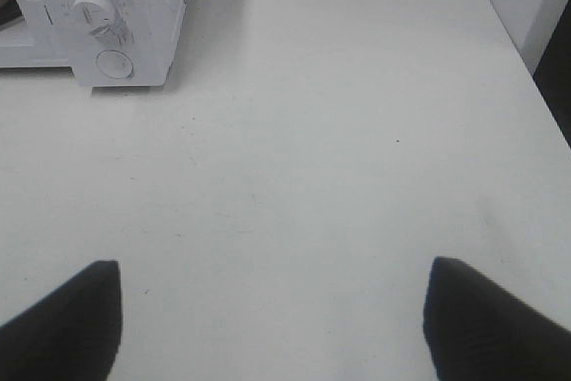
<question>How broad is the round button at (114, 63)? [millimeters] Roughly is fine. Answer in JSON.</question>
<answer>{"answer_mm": 36}</answer>
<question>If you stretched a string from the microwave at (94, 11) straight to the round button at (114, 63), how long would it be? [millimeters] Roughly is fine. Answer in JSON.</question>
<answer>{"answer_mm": 71}</answer>
